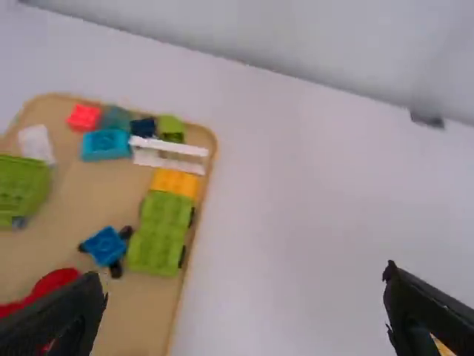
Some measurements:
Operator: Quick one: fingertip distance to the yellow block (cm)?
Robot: 28.7
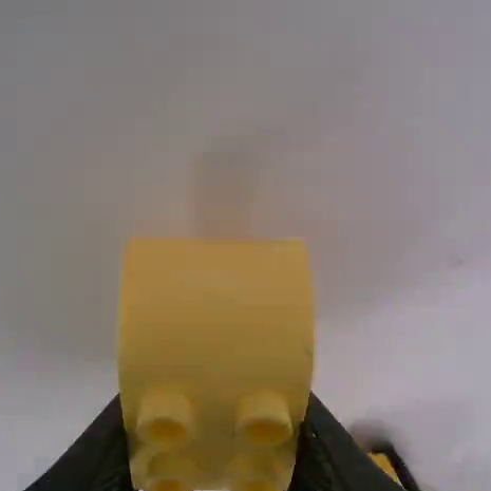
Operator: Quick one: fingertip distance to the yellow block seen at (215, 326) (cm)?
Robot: 3.8
